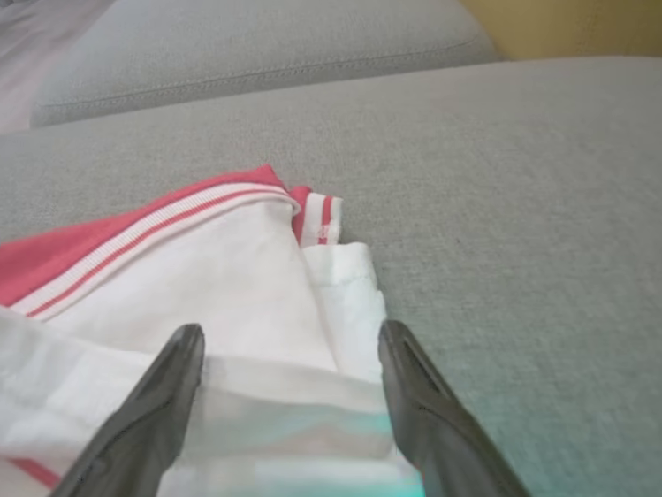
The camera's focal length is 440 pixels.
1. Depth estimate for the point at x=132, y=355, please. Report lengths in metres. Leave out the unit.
0.113
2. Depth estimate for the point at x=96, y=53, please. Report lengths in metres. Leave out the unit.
0.521
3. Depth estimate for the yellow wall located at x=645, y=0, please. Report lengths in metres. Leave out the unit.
0.435
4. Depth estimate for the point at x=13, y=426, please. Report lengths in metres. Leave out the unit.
0.094
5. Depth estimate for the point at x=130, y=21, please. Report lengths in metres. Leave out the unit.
0.576
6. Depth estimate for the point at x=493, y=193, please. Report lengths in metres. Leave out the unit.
0.196
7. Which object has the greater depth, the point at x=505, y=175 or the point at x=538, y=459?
point at x=505, y=175
